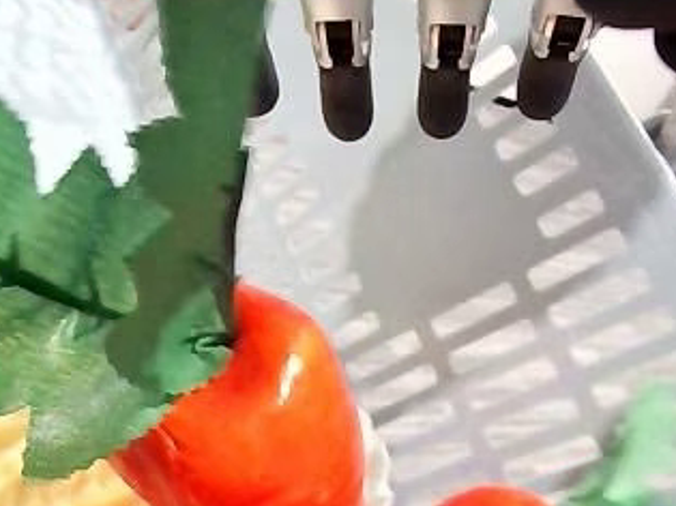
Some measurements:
Input: How far is the spot at pixel (537, 31) from where the picture was taken?
Output: 14.2 centimeters
Input: How far is the spot at pixel (219, 181) from where the picture was taken?
Output: 9.5 centimeters
Input: How far is the spot at pixel (670, 247) from where the picture was taken?
Output: 19.0 centimeters
